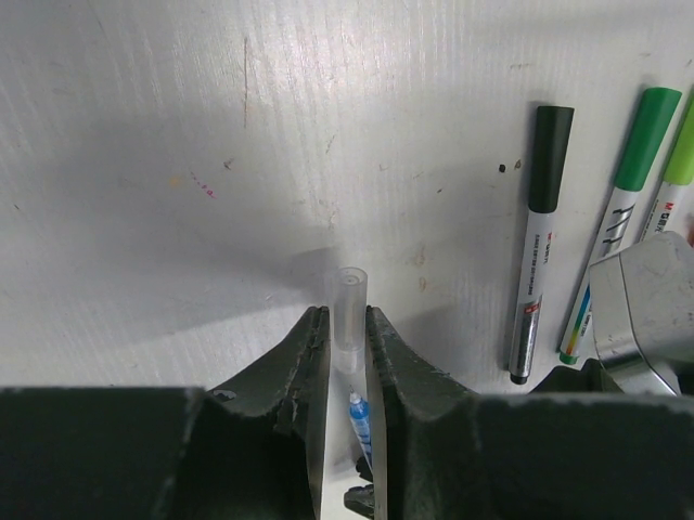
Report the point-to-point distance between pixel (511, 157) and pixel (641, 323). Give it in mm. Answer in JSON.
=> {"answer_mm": 89}
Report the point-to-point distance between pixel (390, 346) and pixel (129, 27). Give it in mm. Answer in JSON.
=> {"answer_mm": 102}
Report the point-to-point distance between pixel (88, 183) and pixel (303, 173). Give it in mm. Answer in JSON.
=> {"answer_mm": 61}
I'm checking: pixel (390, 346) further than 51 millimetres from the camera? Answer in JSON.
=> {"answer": true}
